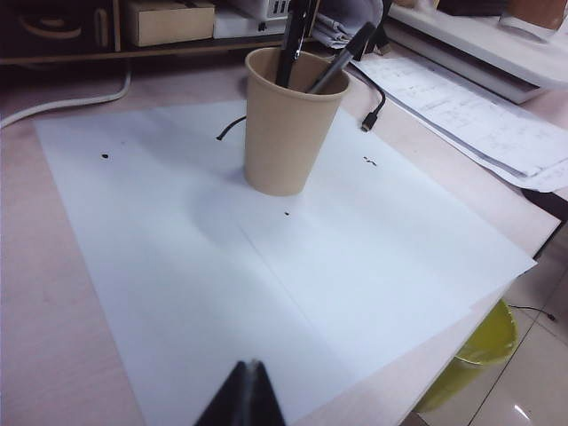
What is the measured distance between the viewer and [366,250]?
0.970 feet

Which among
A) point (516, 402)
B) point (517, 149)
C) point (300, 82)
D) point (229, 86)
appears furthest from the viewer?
point (516, 402)

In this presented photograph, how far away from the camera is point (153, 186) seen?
0.30m

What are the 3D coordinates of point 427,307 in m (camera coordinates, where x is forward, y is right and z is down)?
(0.268, 0.090, 0.062)

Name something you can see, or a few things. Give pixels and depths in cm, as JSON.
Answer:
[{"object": "cup", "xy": [289, 121], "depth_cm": 26.8}]

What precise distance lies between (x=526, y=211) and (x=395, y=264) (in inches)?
7.26

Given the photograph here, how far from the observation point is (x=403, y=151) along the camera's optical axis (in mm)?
425

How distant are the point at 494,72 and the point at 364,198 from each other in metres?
0.42

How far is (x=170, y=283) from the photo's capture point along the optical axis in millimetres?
237

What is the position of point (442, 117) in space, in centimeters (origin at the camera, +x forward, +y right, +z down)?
(51.1, 19.1, -12.2)

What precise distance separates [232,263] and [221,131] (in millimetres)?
160

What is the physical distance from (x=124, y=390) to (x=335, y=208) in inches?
7.81

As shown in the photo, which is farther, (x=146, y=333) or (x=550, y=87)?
(x=550, y=87)

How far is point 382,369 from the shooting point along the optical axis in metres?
0.23

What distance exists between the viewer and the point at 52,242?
0.24 metres

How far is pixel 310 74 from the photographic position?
0.999 ft

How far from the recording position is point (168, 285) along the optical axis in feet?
0.77

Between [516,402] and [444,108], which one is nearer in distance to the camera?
[444,108]
